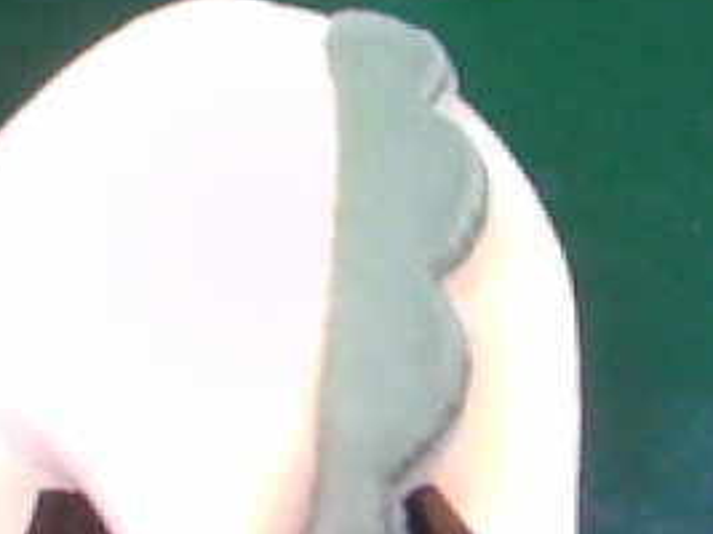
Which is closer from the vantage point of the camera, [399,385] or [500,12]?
[399,385]

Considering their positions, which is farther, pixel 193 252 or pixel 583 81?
pixel 583 81

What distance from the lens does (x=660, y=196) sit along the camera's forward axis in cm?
17.4

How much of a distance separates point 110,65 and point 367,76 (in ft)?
0.084

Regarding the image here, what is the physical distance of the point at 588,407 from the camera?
18.0cm

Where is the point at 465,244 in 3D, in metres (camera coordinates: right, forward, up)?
(0.009, 0.104, 0.002)

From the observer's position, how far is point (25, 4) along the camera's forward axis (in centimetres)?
15.6

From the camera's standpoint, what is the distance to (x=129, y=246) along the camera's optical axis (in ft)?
0.343

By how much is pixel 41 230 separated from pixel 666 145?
0.093m

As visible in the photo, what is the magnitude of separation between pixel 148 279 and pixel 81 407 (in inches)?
0.44

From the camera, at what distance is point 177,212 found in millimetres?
105

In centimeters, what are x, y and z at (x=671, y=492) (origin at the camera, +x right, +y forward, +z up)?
(4.3, 18.7, -3.1)

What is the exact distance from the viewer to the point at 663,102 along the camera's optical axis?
17.2cm

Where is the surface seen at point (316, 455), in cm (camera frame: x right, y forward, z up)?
(-0.3, 9.4, -1.3)

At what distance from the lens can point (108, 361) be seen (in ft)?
0.332

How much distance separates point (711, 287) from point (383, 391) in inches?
3.76

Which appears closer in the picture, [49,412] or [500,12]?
[49,412]

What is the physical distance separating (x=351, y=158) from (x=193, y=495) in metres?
0.030

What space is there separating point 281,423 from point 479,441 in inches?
1.40

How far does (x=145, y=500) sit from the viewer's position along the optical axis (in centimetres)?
9.5

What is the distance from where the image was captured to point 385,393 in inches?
3.72
